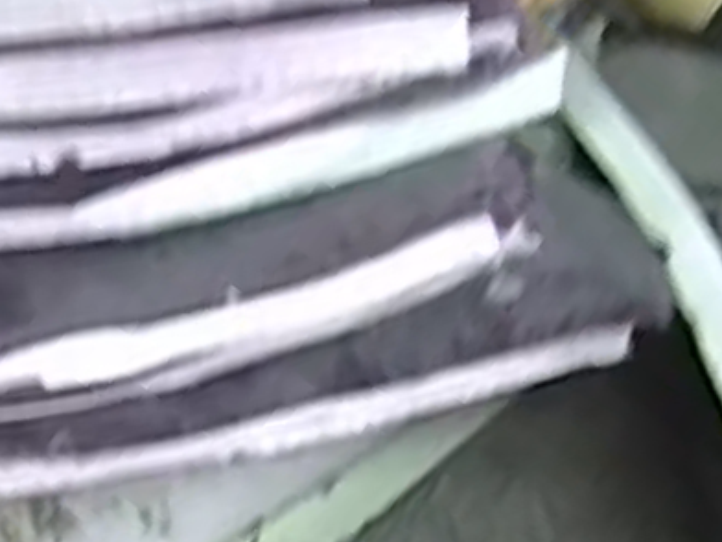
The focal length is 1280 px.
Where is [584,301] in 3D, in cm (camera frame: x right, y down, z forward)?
(7.0, 1.0, 41.6)

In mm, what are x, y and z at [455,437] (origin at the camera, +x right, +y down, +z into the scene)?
(33, 60, 462)

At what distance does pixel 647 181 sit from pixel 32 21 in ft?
0.773

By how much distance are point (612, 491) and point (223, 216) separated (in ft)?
0.558

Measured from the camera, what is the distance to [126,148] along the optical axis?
0.369 meters

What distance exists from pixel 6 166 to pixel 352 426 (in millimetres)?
134

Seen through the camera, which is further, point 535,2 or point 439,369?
point 535,2

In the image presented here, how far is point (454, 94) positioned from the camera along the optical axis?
16.02 inches

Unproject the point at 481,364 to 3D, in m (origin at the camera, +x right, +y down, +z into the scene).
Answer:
(0.037, 0.029, 0.407)

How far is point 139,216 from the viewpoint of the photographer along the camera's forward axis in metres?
0.375

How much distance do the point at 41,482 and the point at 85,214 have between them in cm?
8.6

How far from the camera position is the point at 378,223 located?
377 millimetres

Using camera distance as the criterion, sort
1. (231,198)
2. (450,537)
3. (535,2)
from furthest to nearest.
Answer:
(535,2) → (450,537) → (231,198)

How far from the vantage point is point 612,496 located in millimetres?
447

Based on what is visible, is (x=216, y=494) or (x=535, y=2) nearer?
(x=216, y=494)

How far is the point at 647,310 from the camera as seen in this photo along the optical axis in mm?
422

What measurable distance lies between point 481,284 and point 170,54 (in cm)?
12.7

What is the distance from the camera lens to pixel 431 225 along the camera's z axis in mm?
380

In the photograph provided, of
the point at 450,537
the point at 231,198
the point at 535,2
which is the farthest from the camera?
the point at 535,2

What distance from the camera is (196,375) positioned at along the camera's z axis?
0.394 metres

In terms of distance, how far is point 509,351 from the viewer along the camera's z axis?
1.345 feet

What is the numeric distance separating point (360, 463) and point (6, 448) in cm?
13.9
